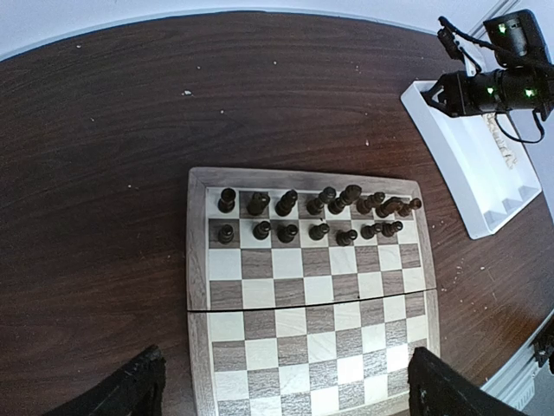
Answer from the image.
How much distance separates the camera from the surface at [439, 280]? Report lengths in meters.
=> approx. 0.358 m
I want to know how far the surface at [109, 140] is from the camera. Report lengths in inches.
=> approx. 11.6 in
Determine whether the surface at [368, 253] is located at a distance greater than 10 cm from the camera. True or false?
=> true
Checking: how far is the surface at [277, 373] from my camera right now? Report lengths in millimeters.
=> approx. 252 mm
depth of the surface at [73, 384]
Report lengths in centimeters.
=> approx. 21.3 cm
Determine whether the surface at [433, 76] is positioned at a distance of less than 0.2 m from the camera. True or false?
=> false
